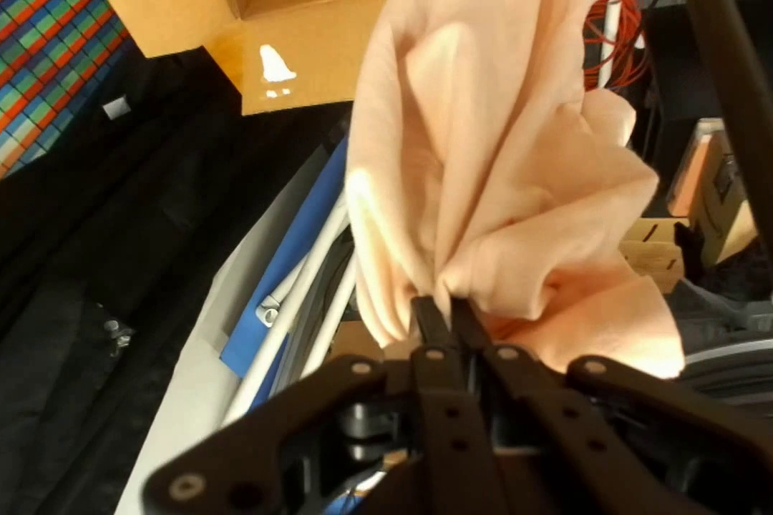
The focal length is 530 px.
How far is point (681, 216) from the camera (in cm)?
132.3
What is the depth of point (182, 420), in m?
1.198
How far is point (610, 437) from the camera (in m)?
0.090
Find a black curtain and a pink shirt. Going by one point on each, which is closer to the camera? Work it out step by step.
Black curtain: pixel (65, 322), depth: about 70.6 cm
Pink shirt: pixel (494, 158), depth: about 17.6 cm
Depths: 17.6 < 70.6
Answer: pink shirt
